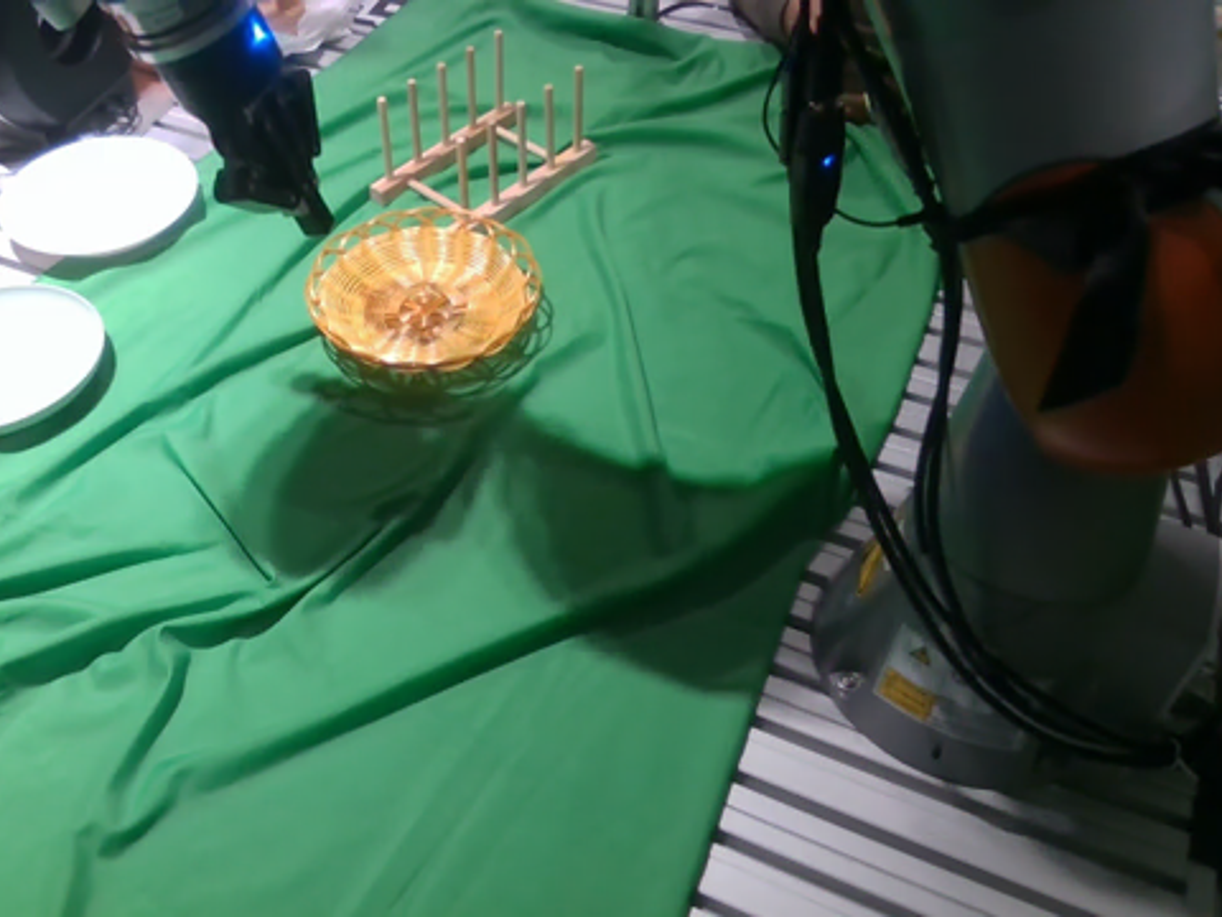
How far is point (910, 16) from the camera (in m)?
0.492
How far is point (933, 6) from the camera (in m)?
0.479
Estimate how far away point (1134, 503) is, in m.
0.528
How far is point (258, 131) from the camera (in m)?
0.761
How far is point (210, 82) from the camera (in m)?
0.715
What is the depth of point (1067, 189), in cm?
47.7
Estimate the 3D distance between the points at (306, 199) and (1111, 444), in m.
0.526
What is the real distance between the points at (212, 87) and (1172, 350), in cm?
53.6
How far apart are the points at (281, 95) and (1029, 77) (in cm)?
46.7
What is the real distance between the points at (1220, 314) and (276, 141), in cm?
54.1
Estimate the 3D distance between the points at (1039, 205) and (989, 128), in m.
0.038
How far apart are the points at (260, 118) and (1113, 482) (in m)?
0.535
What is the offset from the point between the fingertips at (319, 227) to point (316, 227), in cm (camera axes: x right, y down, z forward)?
0.0, 0.3, -1.7
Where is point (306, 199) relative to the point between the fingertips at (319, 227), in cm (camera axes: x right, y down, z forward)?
-0.5, -1.3, -3.4
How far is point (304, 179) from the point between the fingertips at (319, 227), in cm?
4.0
